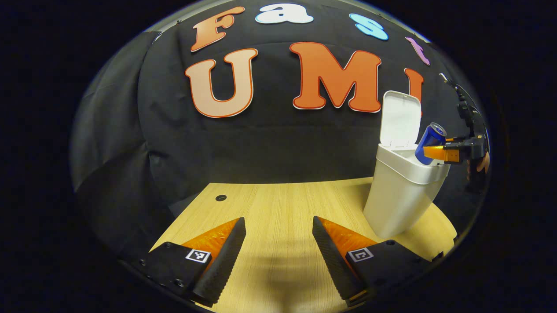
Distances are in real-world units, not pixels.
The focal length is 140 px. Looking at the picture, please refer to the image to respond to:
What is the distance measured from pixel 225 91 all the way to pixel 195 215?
0.553m

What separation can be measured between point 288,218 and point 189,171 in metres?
0.517

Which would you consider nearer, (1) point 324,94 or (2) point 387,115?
(2) point 387,115

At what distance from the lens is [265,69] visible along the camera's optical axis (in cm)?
41.0

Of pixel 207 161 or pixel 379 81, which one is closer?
pixel 379 81

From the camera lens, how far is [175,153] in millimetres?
524

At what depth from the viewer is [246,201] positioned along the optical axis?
1.774ft

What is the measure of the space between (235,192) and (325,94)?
1.941 ft

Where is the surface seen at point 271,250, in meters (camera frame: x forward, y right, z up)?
(0.316, -0.021, -0.301)

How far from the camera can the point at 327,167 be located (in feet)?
1.950

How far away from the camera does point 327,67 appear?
1.274 ft

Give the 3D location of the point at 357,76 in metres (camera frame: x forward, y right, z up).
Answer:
(0.390, 0.300, 0.346)

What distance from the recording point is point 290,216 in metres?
0.451

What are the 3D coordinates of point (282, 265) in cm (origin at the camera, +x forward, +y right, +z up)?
(26.0, 1.1, -32.1)

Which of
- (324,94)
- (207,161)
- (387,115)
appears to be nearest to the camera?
(387,115)

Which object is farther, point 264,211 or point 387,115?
point 264,211

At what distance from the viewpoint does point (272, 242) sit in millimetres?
346

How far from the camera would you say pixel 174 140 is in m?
0.505

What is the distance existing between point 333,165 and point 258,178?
343mm

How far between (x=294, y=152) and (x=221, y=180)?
37.8 cm

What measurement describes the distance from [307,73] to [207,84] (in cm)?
37.1

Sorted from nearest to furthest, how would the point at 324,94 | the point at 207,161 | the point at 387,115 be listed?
the point at 387,115 → the point at 324,94 → the point at 207,161

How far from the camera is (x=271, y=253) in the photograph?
30.4 centimetres
